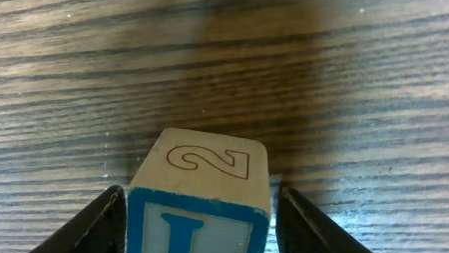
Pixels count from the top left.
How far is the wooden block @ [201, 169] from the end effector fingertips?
Around 23mm to the wooden block @ [201, 169].
